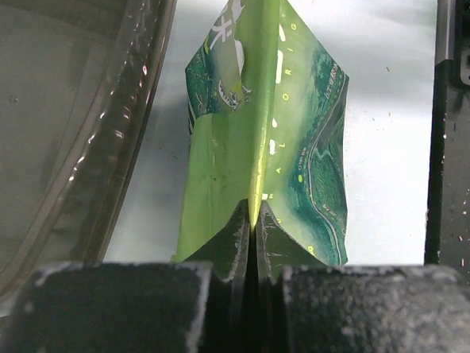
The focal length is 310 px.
1. The green bag seen at (267, 90), left or right of the fingertips, and how much?
Approximately 0.7 cm to the right.
